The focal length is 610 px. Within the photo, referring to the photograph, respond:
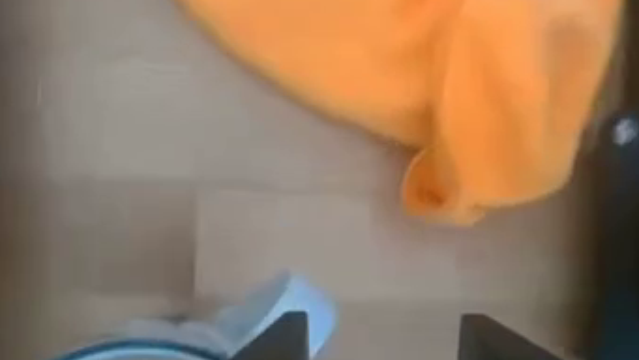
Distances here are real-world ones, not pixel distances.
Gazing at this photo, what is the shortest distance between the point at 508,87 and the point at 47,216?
184 mm

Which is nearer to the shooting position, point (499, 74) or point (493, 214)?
point (499, 74)

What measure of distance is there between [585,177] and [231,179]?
0.529 ft

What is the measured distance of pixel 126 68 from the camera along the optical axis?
0.825ft

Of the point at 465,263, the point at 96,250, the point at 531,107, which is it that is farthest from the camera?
the point at 465,263

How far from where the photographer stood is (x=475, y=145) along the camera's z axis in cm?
22.9

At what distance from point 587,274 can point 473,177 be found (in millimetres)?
94

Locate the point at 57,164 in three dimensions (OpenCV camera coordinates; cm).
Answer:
(-10.4, -0.6, 24.5)

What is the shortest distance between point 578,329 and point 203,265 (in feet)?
0.571

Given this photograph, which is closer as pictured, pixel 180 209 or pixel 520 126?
pixel 520 126

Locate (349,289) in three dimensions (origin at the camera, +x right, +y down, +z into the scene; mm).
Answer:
(13, 48, 261)

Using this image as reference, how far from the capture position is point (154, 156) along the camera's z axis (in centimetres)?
25.1

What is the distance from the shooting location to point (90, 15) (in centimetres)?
25.0

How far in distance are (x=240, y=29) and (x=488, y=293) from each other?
0.155 meters

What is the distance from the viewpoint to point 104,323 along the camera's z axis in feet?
0.803

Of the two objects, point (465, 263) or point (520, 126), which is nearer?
point (520, 126)

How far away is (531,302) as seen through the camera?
10.75 inches

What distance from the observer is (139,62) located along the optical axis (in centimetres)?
25.2

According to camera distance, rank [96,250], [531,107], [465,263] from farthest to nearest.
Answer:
[465,263] → [96,250] → [531,107]

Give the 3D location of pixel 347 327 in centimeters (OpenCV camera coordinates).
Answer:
(1.2, 6.4, 25.9)

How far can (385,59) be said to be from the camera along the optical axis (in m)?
0.245

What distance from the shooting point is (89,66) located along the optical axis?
249mm

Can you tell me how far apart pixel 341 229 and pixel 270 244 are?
0.031m
